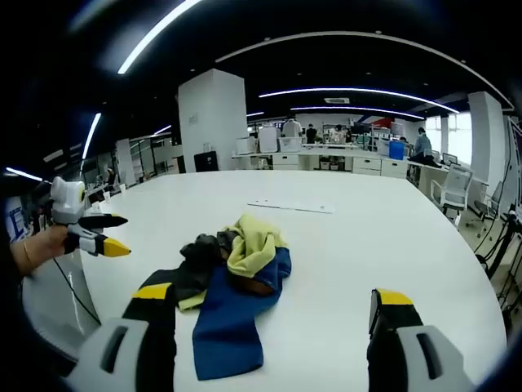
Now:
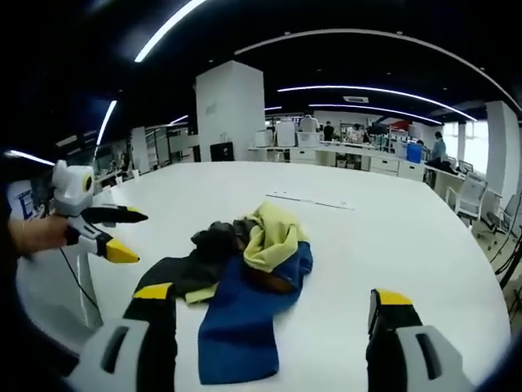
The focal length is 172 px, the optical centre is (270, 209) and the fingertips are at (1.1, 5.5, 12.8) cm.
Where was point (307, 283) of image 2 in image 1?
[286, 286]
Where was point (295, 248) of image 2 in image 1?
[273, 255]
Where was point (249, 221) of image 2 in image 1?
[231, 232]
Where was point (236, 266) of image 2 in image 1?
[222, 274]
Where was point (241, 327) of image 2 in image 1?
[229, 327]
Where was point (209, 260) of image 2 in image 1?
[197, 270]
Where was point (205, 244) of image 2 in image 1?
[193, 256]
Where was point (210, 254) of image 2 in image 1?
[198, 265]
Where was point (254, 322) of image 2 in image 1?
[240, 323]
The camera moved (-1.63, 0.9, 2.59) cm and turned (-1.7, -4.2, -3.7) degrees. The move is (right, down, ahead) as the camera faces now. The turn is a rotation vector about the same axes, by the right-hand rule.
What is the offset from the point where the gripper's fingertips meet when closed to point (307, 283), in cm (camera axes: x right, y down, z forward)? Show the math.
Same point in image 1: (286, 286)
Lens distortion: too large to triangulate
Estimated depth ≈ 22.8 cm
Right of the camera ≈ 5.3 cm
Down from the camera ≈ 10.8 cm
Offset = (right, down, depth) - fingertips = (5.3, 10.8, 22.8) - (1.1, 5.5, 12.8) = (4.2, 5.3, 10.0) cm
Between the fingers? no
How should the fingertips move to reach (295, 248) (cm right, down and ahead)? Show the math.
Same point in image 1: (273, 255)
Lens distortion: too large to triangulate
Estimated depth ≈ 24.0 cm
Right of the camera ≈ 3.6 cm
Down from the camera ≈ 5.7 cm
Offset = (right, down, depth) - fingertips = (3.6, 5.7, 24.0) - (1.1, 5.5, 12.8) = (2.5, 0.2, 11.2) cm
Between the fingers? no
